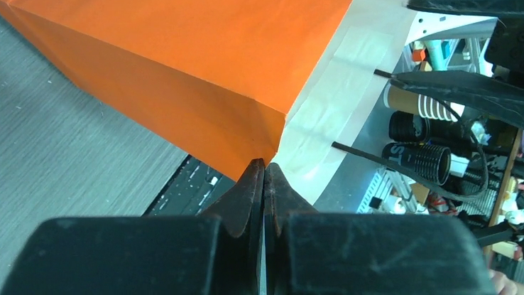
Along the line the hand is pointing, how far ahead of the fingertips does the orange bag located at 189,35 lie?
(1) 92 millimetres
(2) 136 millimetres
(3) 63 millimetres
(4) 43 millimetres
4
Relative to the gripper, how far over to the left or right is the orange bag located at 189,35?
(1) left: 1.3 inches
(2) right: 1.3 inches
1
